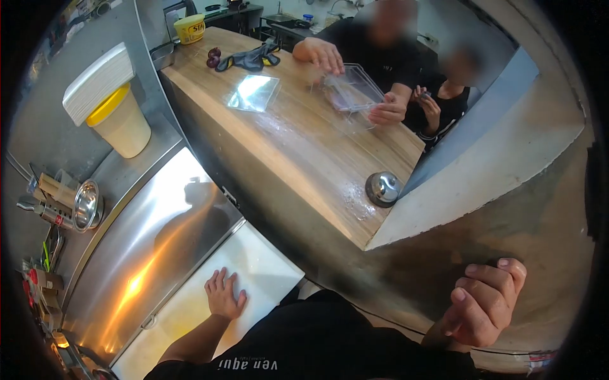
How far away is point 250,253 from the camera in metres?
0.627

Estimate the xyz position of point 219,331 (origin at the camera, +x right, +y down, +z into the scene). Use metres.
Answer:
(-0.257, 0.428, 0.445)

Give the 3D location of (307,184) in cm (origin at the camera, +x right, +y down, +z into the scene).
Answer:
(1.0, -1.6, 39.5)

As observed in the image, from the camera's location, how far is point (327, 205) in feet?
1.257

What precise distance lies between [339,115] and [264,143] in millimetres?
211

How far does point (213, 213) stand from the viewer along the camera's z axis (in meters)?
0.574

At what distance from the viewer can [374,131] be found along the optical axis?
18.77 inches

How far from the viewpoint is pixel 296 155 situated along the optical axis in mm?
417

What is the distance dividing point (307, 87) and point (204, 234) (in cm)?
56.3

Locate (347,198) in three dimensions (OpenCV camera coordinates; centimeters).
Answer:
(9.1, 1.1, 39.4)

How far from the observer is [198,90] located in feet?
1.566

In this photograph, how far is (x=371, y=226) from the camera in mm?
377

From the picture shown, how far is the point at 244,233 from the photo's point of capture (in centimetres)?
65.3

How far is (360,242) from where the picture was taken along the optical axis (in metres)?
0.361
